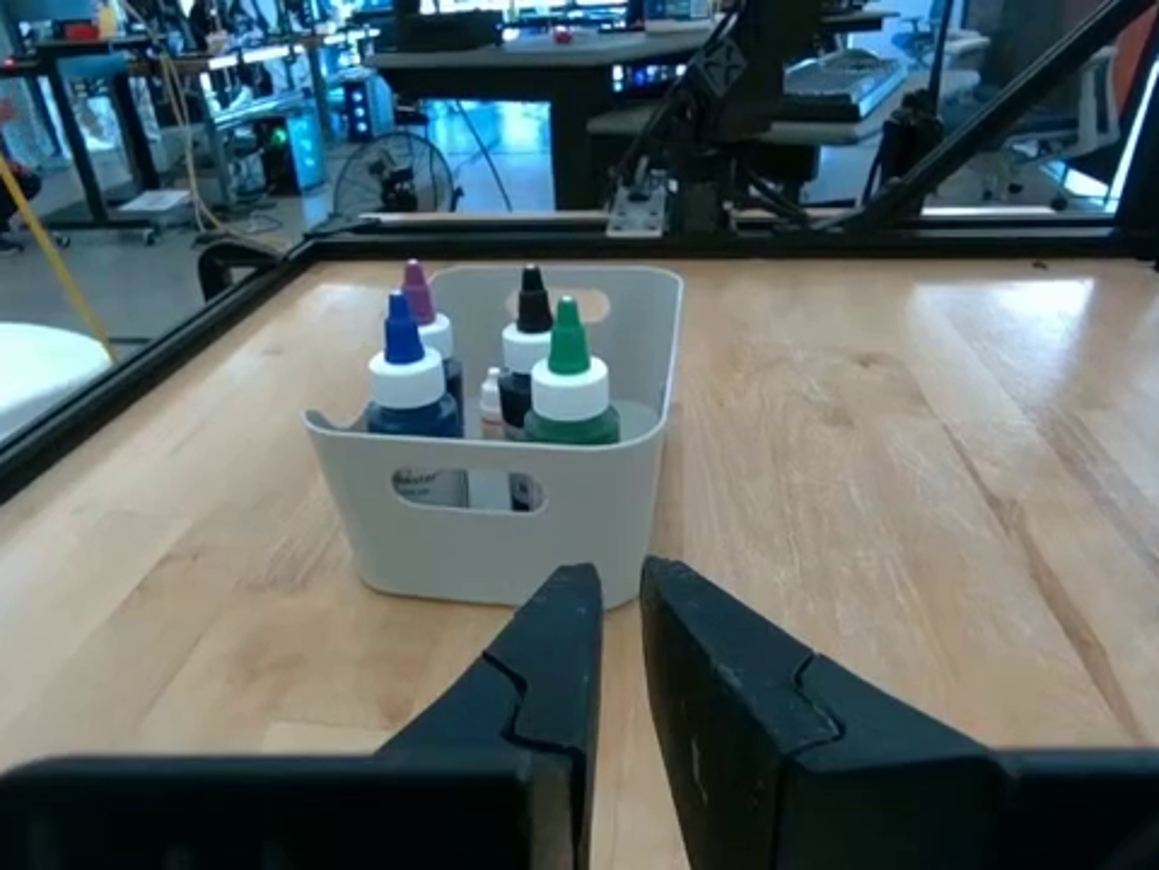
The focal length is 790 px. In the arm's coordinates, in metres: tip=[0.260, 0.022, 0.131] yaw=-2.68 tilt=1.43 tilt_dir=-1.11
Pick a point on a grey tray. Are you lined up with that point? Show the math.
Grey tray: at (484, 494)
Where the gripper would land, going straight down: below the image
Gap right in the image ≈ -0.036 m
Gap up in the image ≈ 0.179 m
Image right, in the arm's axes = (cos(yaw), sin(yaw)) = (cos(-2.68), sin(-2.68)) = (-0.895, -0.445)
Image up, in the arm's axes = (-sin(yaw), cos(yaw)) = (0.445, -0.895)
Move = gap right · image right + gap up · image up = -0.036 · (-0.895, -0.445) + 0.179 · (0.445, -0.895) = (0.112, -0.144) m
Goal = tip + move = (0.260, 0.022) + (0.112, -0.144) = (0.372, -0.122) m
Distance to move = √(0.112² + (-0.144)²) = 0.182 m
Lined up (within 0.02 m)? 0.182 ≥ 0.02, so no
